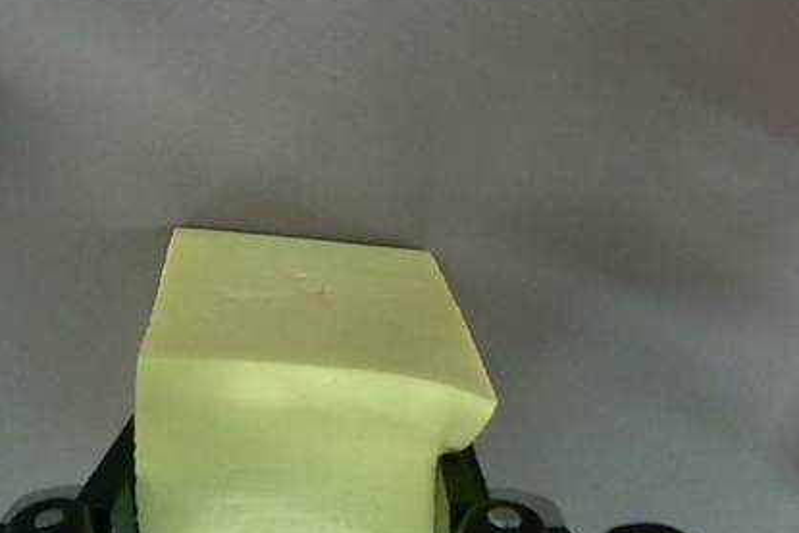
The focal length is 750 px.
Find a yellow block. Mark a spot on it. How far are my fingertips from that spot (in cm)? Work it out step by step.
Where the fingertips would meet: pixel (296, 476), depth ≈ 16.4 cm
Yellow block: pixel (309, 374), depth ≈ 12.1 cm
Ahead = object depth - fingertip depth = 12.1 - 16.4 = -4.3 cm
Right of the fingertips ≈ 0.5 cm
Down from the fingertips ≈ -3.3 cm
Straight-line distance = sqrt(ahead^2 + right^2 + down^2) = sqrt((-4.3)^2 + 0.5^2 + (-3.3)^2) = 5.4 cm
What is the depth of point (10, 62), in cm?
16.2
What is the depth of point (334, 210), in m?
0.181
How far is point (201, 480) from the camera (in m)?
0.124
